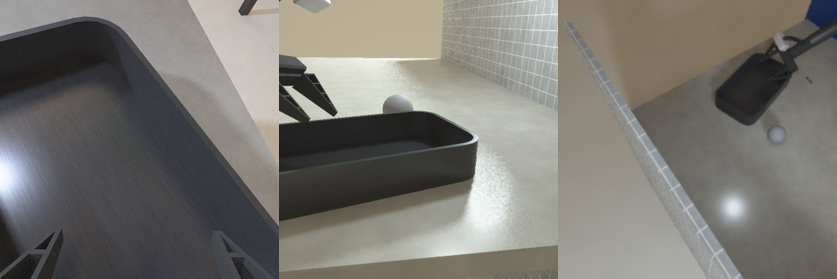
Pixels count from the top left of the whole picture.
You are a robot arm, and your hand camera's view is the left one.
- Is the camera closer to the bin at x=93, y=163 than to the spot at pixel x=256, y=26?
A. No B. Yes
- B.
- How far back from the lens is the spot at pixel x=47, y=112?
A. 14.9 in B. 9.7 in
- B.
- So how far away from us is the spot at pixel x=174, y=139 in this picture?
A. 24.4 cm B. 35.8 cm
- A.
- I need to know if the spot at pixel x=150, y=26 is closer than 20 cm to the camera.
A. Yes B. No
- B.
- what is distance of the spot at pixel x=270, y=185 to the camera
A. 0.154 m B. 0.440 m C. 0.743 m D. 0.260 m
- D.
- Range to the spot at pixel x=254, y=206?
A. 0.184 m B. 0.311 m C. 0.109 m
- A.
